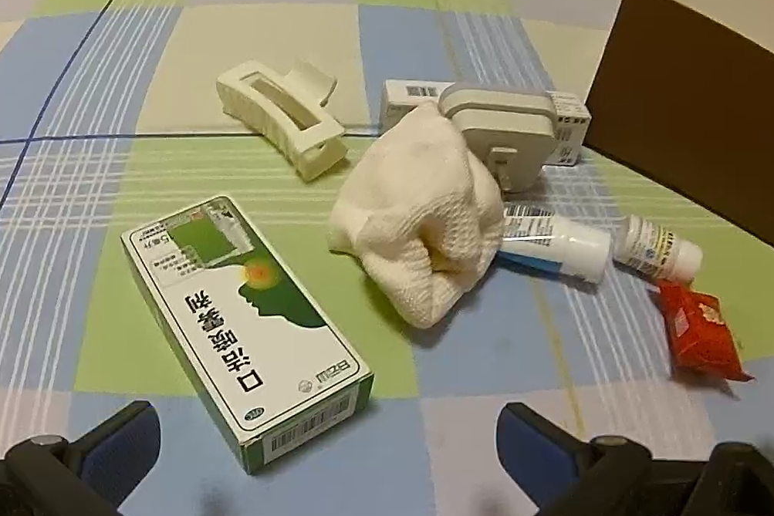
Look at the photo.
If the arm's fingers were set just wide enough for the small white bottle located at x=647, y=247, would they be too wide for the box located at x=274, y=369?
no
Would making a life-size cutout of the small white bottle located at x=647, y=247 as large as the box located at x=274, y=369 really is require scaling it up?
yes
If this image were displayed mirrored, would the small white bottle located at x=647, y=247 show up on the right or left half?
left
